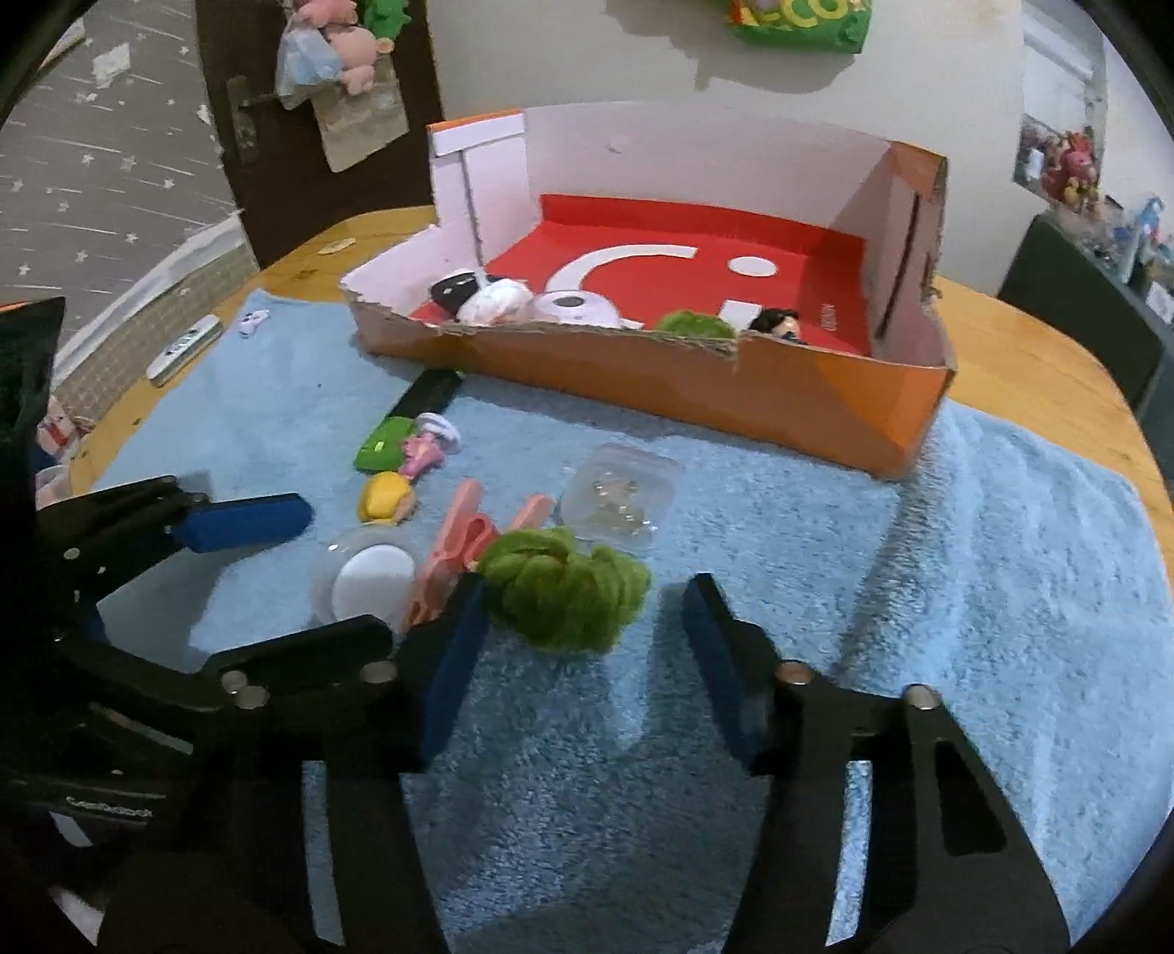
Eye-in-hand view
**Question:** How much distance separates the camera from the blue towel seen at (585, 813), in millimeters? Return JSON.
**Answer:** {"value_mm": 89}

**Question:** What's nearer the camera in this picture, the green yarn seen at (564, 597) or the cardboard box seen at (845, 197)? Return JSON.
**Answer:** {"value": "green yarn"}

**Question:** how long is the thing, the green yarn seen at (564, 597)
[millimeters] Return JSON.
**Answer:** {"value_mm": 43}

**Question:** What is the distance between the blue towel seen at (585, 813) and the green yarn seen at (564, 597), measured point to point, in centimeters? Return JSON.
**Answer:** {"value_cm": 5.8}

